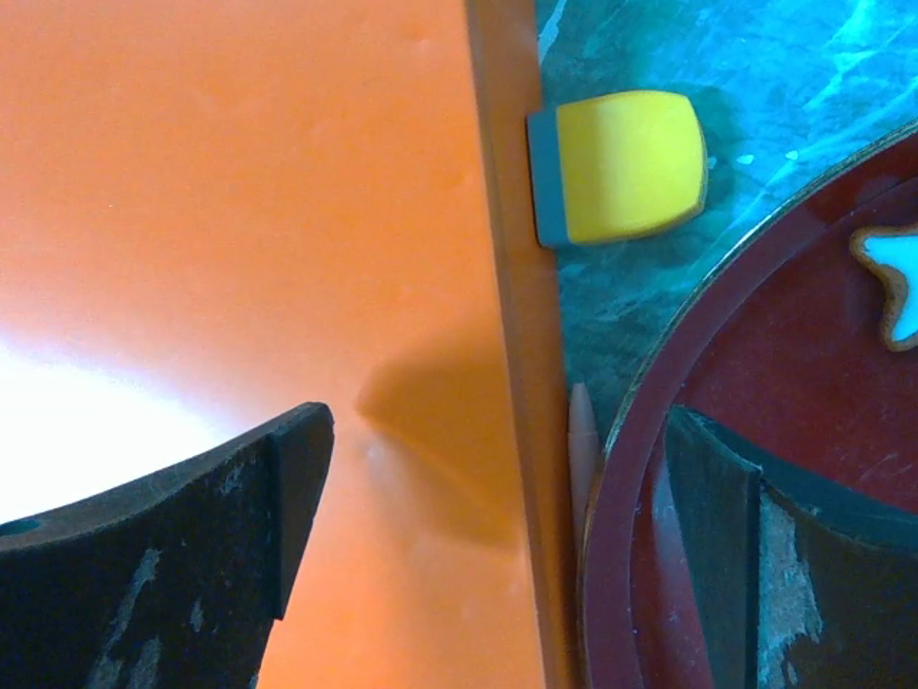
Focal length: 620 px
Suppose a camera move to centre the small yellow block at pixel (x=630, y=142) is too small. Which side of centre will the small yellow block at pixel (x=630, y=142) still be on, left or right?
right
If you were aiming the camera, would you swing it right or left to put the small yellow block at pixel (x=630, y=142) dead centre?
right
